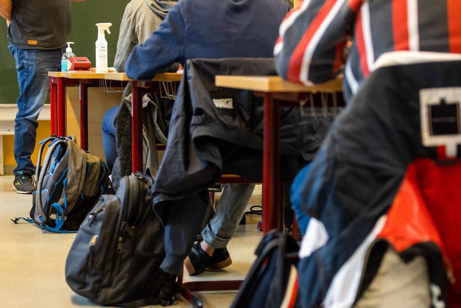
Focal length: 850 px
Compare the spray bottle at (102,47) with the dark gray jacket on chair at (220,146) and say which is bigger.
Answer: For the spray bottle at (102,47) versus the dark gray jacket on chair at (220,146), the larger object is the dark gray jacket on chair.
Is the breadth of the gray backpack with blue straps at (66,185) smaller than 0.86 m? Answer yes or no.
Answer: Yes.
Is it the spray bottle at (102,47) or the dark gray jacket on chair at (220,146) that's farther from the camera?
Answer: As for the spray bottle at (102,47) and the dark gray jacket on chair at (220,146), the farther away is the spray bottle.
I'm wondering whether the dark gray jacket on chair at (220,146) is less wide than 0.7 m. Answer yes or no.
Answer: Yes.
